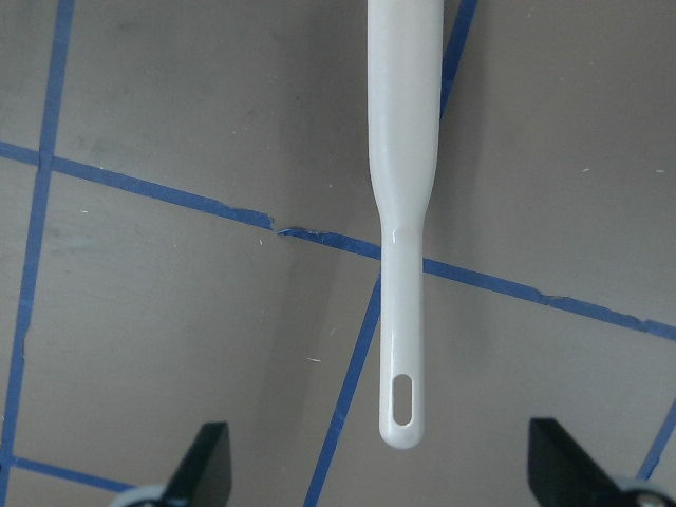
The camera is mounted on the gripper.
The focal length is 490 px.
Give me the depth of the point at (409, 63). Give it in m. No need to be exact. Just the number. 0.25
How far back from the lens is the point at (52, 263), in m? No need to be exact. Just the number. 0.34
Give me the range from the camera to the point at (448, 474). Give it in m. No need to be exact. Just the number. 0.38
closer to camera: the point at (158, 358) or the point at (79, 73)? point at (79, 73)
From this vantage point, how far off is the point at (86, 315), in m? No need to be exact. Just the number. 0.35
